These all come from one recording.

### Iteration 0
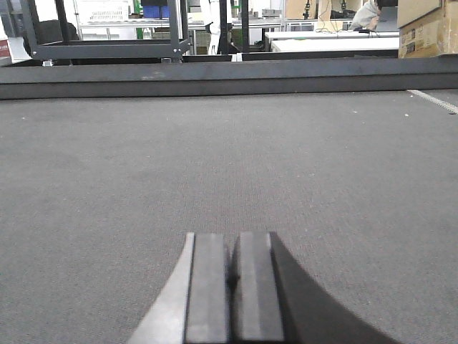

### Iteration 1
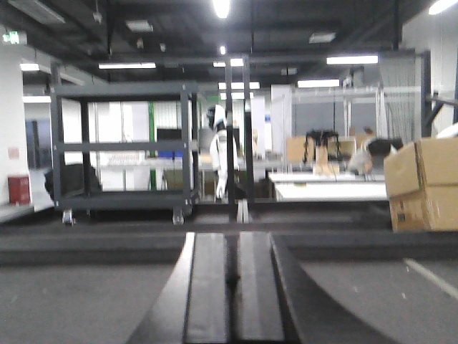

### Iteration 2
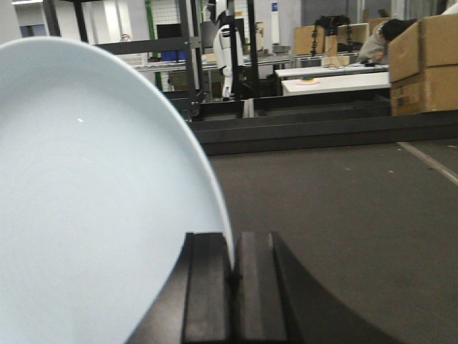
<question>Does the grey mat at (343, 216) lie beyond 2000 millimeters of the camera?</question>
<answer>No.</answer>
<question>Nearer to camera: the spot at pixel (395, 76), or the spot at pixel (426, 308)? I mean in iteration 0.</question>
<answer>The spot at pixel (426, 308).</answer>
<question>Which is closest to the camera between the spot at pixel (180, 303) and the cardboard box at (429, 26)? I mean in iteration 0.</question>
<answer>The spot at pixel (180, 303).</answer>
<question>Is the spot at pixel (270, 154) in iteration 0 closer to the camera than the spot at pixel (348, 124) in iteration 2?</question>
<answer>Yes.</answer>
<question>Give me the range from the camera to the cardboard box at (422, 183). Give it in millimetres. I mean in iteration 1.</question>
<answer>Approximately 991 millimeters.</answer>
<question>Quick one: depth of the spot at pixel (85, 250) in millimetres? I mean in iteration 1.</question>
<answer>Approximately 1012 millimeters.</answer>
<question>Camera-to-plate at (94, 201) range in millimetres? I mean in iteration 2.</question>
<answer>Approximately 161 millimeters.</answer>
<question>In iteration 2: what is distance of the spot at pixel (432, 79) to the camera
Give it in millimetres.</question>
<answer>Approximately 974 millimeters.</answer>
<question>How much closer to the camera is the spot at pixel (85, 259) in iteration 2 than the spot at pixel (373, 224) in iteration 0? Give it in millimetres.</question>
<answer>218 millimeters.</answer>
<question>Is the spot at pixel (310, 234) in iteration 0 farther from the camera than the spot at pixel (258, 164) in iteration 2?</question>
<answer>No.</answer>
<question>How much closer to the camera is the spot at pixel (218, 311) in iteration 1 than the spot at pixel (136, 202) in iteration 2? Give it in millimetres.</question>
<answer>77 millimeters.</answer>
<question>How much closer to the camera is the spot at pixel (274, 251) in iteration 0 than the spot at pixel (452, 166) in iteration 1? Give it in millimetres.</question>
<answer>872 millimeters.</answer>
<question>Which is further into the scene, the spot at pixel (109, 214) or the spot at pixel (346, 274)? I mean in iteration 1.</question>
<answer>The spot at pixel (109, 214).</answer>
